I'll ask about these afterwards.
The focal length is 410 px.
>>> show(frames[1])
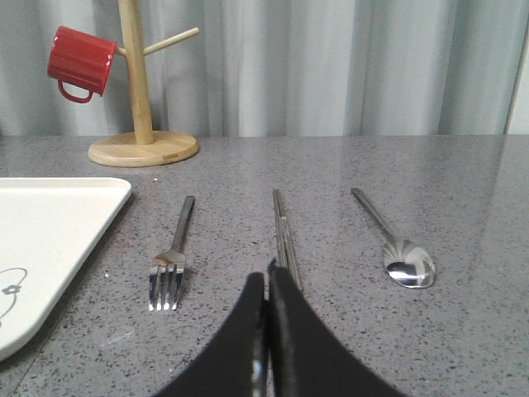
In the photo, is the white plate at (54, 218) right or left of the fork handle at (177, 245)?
left
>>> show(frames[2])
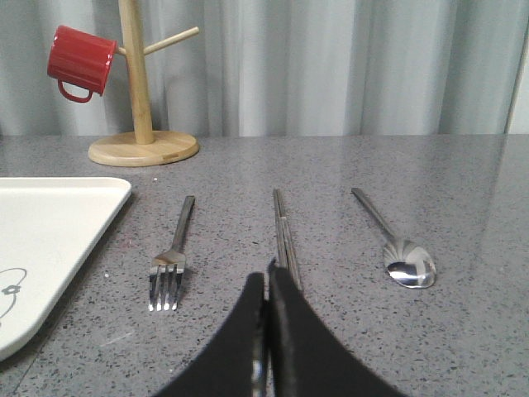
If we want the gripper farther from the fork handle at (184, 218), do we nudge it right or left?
right
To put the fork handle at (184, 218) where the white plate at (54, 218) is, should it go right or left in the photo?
left
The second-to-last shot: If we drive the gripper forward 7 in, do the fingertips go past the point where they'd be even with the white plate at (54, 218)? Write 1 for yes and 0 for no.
0
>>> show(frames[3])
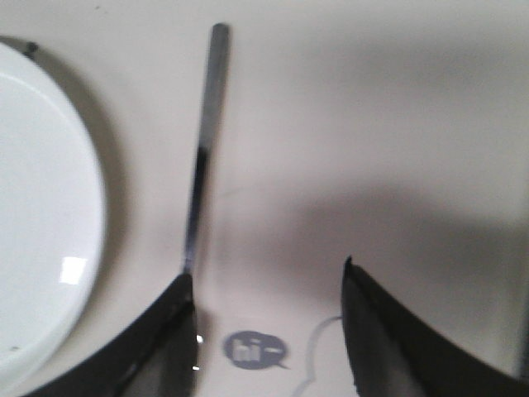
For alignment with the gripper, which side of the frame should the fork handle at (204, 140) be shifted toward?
right
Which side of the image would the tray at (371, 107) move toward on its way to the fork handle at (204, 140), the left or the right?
left
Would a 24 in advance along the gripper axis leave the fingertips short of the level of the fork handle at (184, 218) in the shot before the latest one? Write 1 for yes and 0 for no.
0
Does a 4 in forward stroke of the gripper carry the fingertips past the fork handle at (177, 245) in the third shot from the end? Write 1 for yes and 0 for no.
0
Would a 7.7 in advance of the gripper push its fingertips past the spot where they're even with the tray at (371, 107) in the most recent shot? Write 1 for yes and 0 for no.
1
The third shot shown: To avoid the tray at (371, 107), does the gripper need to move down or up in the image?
down
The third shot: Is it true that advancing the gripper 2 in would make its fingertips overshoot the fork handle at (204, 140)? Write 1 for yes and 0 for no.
0
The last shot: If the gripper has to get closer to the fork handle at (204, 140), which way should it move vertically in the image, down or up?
up
